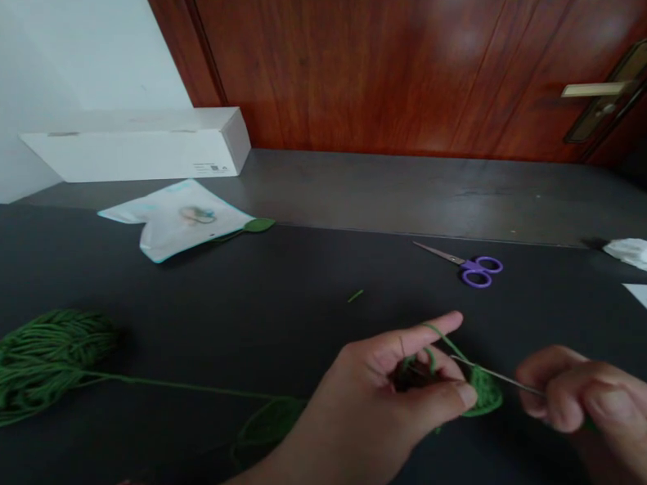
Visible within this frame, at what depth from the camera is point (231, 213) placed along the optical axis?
1.456 ft

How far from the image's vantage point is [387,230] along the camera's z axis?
38.2cm

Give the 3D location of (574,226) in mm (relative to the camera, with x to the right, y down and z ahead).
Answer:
(407, -33, 386)

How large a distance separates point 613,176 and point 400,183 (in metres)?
0.517

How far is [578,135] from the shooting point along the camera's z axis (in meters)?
0.542

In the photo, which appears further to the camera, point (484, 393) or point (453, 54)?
point (453, 54)

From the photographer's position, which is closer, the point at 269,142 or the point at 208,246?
the point at 208,246

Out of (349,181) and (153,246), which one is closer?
(153,246)

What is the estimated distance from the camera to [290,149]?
734 mm

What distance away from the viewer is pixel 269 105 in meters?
0.627

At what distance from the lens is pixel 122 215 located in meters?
0.386

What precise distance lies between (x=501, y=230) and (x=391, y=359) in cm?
35.5

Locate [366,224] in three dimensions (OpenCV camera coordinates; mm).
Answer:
(68, -38, 401)

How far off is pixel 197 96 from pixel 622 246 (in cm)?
92.2

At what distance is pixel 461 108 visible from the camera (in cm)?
55.0

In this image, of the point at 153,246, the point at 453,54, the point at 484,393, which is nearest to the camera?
the point at 484,393

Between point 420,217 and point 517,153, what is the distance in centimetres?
47.1

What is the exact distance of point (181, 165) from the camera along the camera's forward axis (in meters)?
0.537

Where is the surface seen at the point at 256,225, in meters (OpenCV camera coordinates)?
(-0.102, -0.035, 0.408)

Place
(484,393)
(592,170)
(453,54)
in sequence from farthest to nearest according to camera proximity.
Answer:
(592,170) → (453,54) → (484,393)

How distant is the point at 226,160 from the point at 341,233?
13.91 inches

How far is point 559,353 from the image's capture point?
0.146 meters

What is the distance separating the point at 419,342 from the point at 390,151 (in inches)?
26.27
